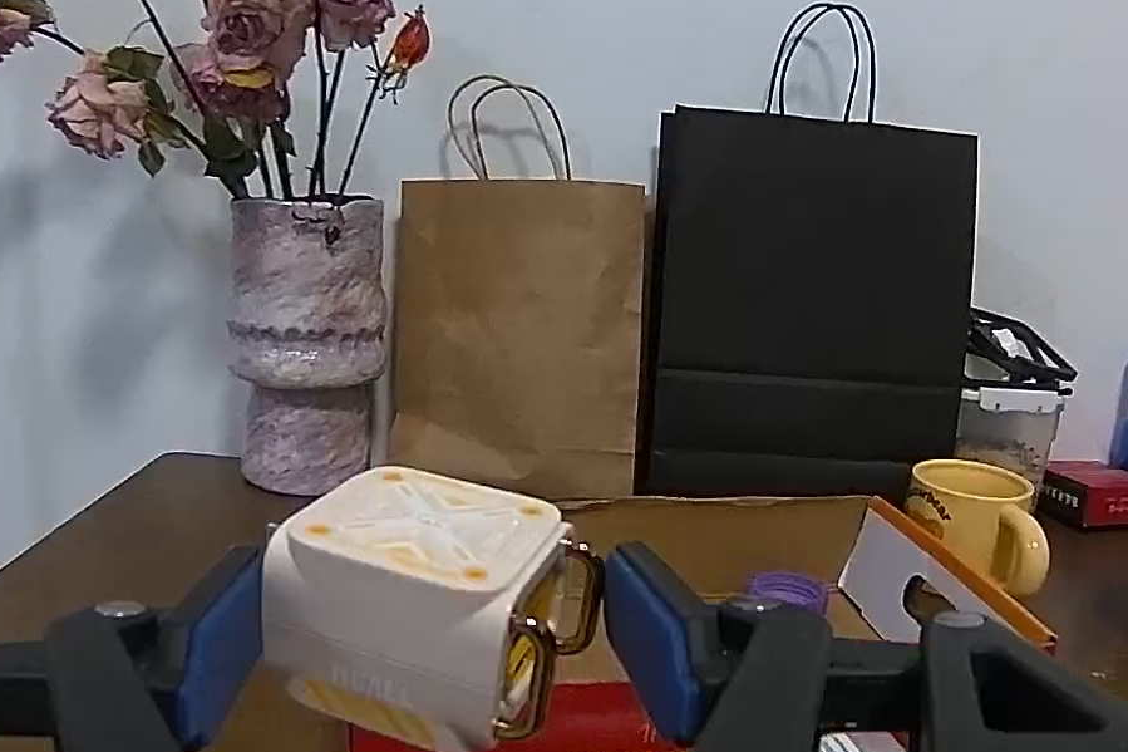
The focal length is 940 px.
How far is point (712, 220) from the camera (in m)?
0.67
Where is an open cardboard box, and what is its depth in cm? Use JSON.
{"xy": [748, 539], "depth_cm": 56.5}
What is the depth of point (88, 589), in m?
0.54
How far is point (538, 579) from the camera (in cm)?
13.7
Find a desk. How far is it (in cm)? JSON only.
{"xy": [45, 576], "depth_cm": 55.1}
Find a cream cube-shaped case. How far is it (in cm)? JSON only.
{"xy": [409, 608], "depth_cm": 13.1}
